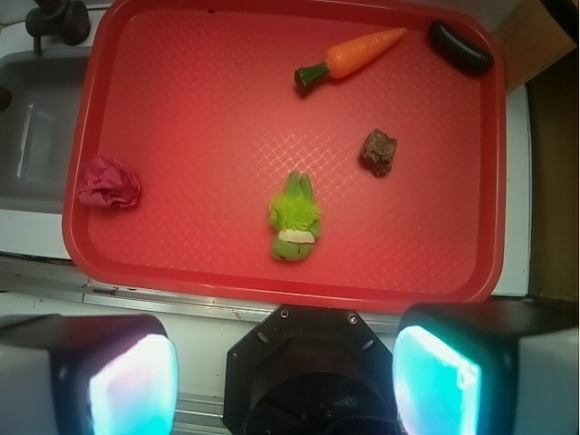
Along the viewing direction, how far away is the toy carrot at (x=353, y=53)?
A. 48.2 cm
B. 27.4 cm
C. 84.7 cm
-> B. 27.4 cm
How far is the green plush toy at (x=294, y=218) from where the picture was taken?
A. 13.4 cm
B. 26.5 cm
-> B. 26.5 cm
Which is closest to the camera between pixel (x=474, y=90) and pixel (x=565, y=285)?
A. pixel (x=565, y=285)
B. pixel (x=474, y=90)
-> A. pixel (x=565, y=285)
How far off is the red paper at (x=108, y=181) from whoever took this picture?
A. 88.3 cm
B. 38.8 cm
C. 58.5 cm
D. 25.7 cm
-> D. 25.7 cm
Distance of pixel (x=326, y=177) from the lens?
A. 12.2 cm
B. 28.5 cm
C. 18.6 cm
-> B. 28.5 cm
